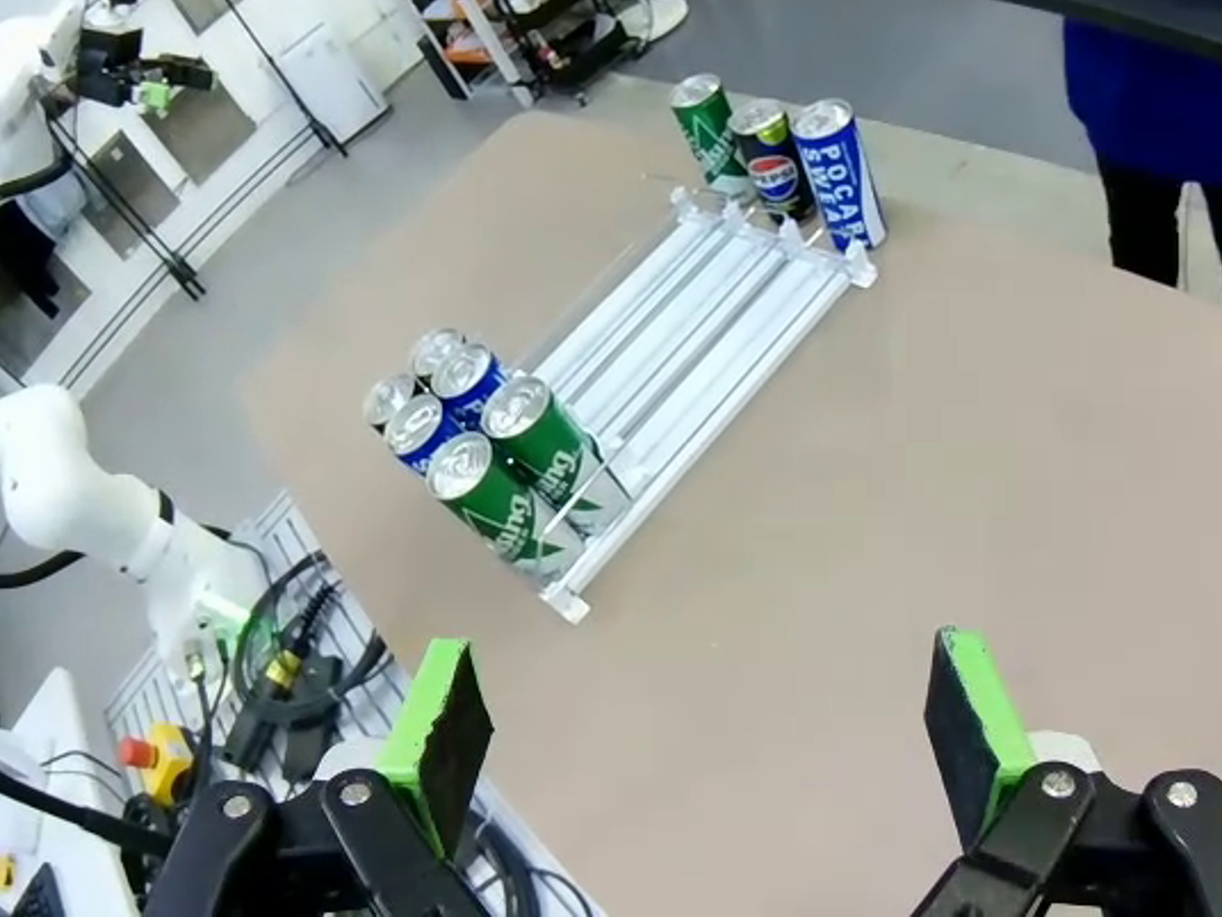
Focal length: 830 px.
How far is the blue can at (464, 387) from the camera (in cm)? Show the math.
Physical size ≈ 5.7 cm
Edge pixels: (449, 415), (487, 347)
Apparent size = sqrt((487 - 449)^2 + (415 - 347)^2) = 78 px
Depth = focal length * physical size / apparent size = 830 * 5.7 / 78 = 60.7 cm
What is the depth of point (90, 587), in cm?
248.8
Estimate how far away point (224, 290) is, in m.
3.403
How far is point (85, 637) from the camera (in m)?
2.312
